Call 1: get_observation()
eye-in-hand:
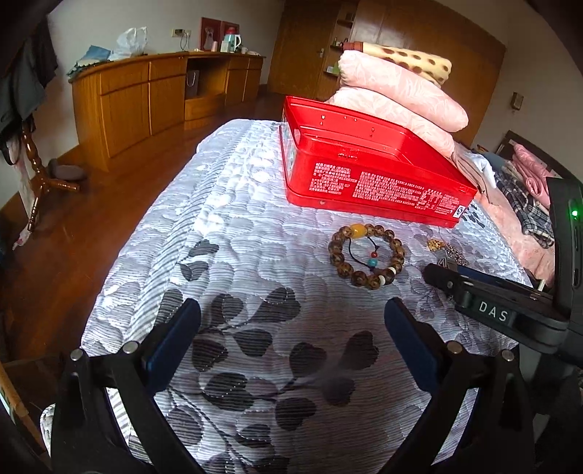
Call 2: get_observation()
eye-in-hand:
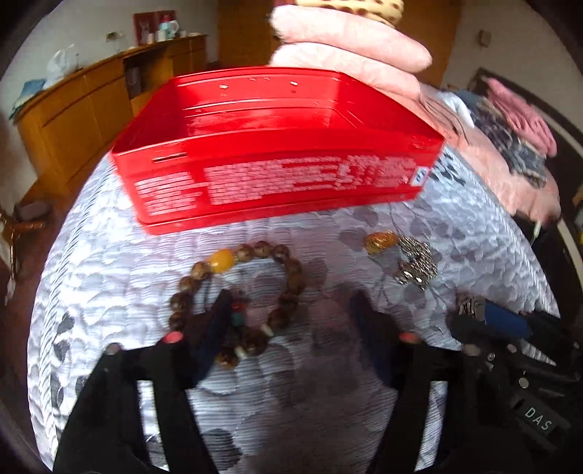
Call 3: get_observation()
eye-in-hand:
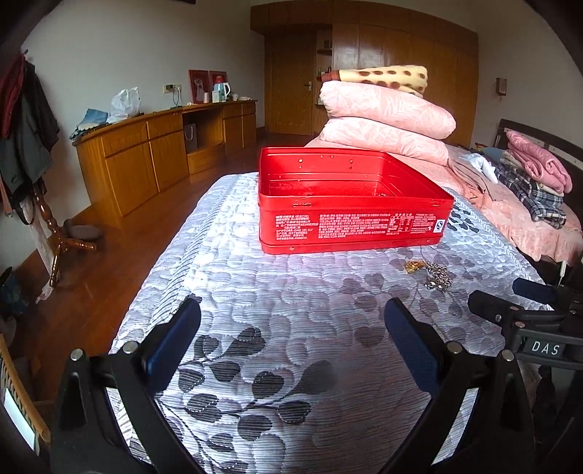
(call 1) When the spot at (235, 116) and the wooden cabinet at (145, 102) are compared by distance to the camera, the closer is the wooden cabinet at (145, 102).
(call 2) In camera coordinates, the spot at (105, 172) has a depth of one hundred seventy-eight millimetres.
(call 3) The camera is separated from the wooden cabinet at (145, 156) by one thousand two hundred twenty-two millimetres.
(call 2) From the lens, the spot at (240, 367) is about ninety-seven millimetres away.
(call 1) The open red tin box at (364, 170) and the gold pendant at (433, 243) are one hundred fifteen millimetres apart.
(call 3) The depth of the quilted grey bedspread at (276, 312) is one hundred eighty millimetres.
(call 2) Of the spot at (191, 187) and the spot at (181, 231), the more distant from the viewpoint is the spot at (181, 231).
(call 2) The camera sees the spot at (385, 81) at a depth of six hundred eighty-four millimetres.
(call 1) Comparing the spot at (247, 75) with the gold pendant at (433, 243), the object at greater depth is the spot at (247, 75).
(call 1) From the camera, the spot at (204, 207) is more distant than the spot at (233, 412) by one hundred two millimetres.
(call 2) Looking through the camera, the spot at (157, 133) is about one hundred sixty-three millimetres away.
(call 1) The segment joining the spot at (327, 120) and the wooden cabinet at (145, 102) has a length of one thousand four hundred one millimetres.
